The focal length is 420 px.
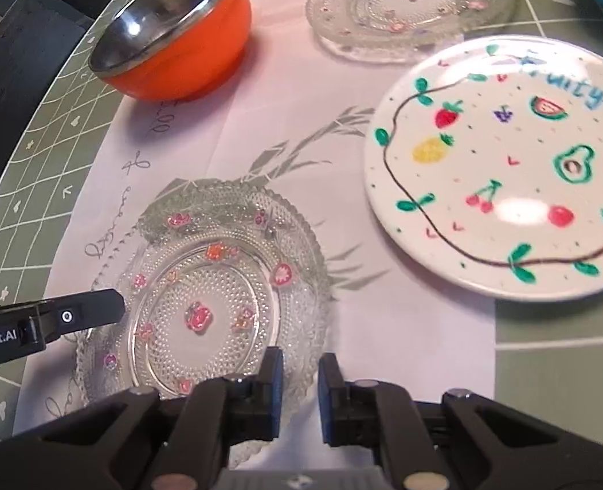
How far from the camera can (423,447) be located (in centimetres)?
6.5

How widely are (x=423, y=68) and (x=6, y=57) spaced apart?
606 mm

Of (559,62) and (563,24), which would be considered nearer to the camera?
(559,62)

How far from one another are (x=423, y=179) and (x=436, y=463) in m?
0.146

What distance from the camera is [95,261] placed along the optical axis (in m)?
0.269

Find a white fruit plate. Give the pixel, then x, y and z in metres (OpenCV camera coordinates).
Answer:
(520, 165), at (0.096, -0.035, 0.169)

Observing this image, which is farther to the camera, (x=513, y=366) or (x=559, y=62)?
(x=559, y=62)

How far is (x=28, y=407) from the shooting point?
0.790 feet

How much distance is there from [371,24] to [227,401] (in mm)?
260

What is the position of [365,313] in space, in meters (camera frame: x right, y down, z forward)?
(0.026, 0.028, 0.176)

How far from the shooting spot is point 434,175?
0.610 feet

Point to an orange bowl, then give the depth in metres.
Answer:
[176,27], 0.229 metres

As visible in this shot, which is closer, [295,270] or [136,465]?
[136,465]

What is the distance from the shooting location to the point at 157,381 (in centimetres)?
18.3

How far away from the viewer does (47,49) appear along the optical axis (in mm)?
530

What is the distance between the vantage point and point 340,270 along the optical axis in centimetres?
18.9

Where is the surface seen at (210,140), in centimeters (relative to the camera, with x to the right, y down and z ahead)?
(-6.0, -6.9, 27.2)

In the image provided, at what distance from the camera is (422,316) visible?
16.5 cm

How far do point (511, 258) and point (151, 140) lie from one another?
26.1cm
